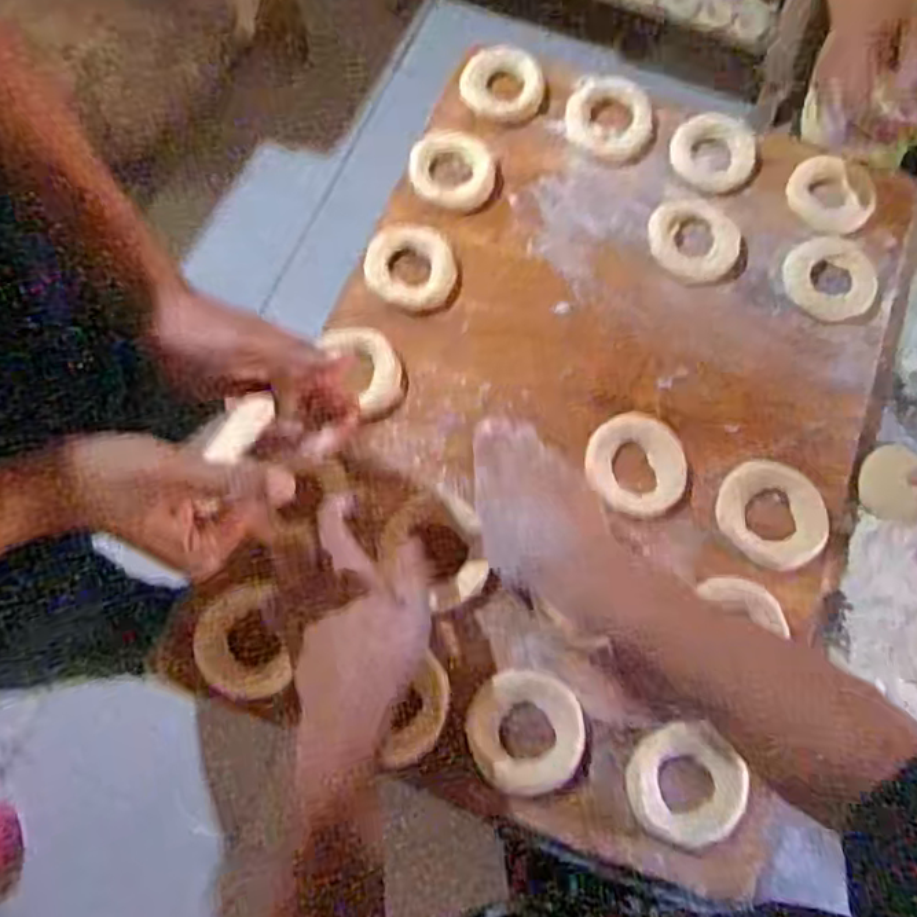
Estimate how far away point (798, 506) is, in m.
0.638
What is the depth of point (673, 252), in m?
0.714
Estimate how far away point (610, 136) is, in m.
0.735
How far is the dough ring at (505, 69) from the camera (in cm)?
76.9
